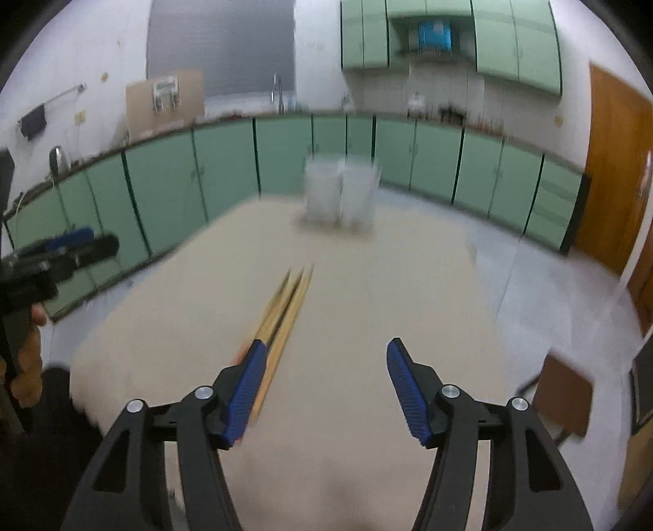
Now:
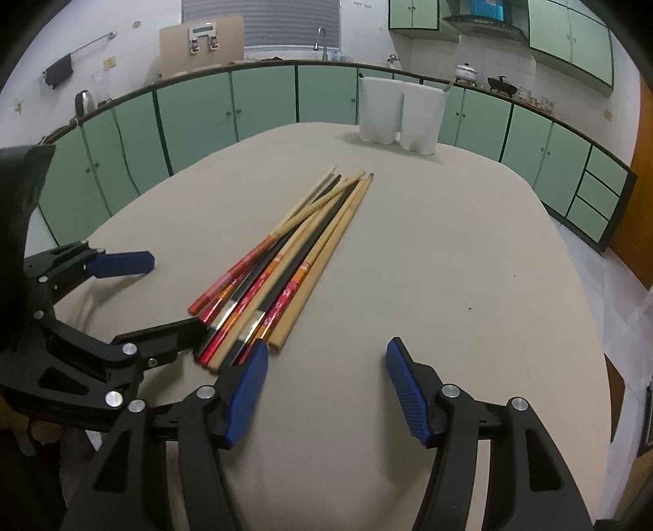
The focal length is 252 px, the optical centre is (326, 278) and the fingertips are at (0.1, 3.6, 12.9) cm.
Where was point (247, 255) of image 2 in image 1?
[225, 356]
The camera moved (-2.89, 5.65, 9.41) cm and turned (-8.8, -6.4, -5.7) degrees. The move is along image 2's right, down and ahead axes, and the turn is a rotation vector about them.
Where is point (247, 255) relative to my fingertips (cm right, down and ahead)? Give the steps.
Match in image 1: (225, 356)
Lens distortion: too large to triangulate
Depth by eye ~ 17.2 cm
Right of the camera ~ -5.6 cm
Down from the camera ~ -1.6 cm
From the fingertips = (right, down, depth) - fingertips = (-5.6, -1.6, 17.2) - (0.1, 3.6, 12.9) = (-5.7, -5.2, 4.3) cm
Would the fingertips close on that exact spot? no
